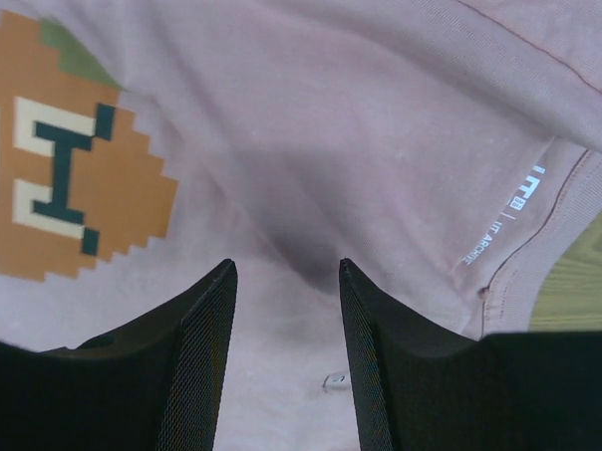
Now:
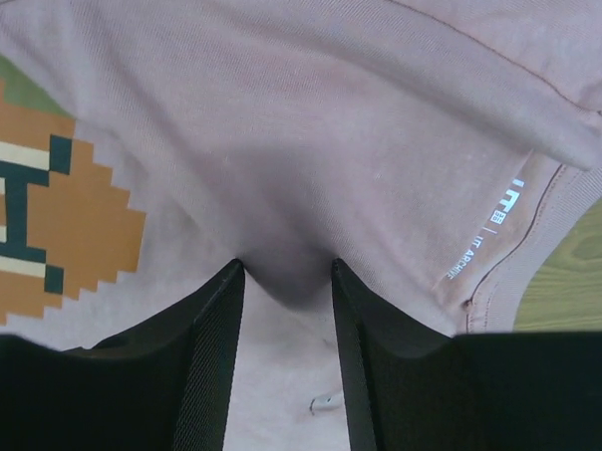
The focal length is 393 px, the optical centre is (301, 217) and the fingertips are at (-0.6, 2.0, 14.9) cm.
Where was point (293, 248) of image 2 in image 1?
[314, 223]
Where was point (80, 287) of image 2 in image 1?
[113, 250]
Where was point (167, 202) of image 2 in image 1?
[199, 171]
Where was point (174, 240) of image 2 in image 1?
[203, 209]
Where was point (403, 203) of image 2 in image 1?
[423, 183]
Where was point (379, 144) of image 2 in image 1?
[402, 124]
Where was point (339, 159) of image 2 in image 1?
[362, 137]
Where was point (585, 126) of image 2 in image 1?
out of view
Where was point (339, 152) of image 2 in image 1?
[363, 130]
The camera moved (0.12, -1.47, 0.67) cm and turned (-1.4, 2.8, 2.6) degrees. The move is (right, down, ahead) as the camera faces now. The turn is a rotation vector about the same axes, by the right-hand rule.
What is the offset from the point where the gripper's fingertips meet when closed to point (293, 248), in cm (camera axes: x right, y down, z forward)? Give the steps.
In image 1: (314, 223)
Lens distortion: small
Without the rotation = (314, 223) rotated by (1.4, -2.8, -2.6) degrees = (295, 213)
Shift in y = 213 - 248 = -35 px
Pixels from centre = 213 - 217 = -4 px
Depth = (focal length * move down - pixels from centre * move ahead) / shift = (393 * (-1.47) - (-4) * 0.67) / (-35) = (-577.71 - (-2.68)) / (-35) = -575.03 / (-35) = 16.4 cm
Right of the camera = (x - centre x) * depth / focal length = (293 - 301) * 16.4 / 393 = -0.3 cm
Down from the camera = (y - centre y) * depth / focal length = (248 - 217) * 16.4 / 393 = 1.3 cm
From the fingertips = (right, down, depth) - fingertips = (-0.3, 1.3, 16.4) - (-0.6, 2.0, 14.9) = (0.3, -0.7, 1.5) cm
Between the fingers? maybe
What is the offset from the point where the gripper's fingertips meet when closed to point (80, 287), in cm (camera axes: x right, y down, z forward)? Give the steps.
In image 1: (113, 250)
Lens distortion: small
Without the rotation = (113, 250) rotated by (1.4, -2.8, -2.6) degrees = (91, 250)
Shift in y = 250 - 287 = -37 px
Pixels from centre = 250 - 217 = 33 px
Depth = (focal length * move down - pixels from centre * move ahead) / shift = (393 * (-1.47) - 33 * 0.67) / (-37) = (-577.71 - 22.11) / (-37) = -599.82 / (-37) = 16.2 cm
Right of the camera ~ -9.3 cm
Down from the camera ~ 2.9 cm
From the fingertips = (right, down, depth) - fingertips = (-9.3, 2.9, 16.2) - (-0.6, 2.0, 14.9) = (-8.7, 0.9, 1.3) cm
Between the fingers? no
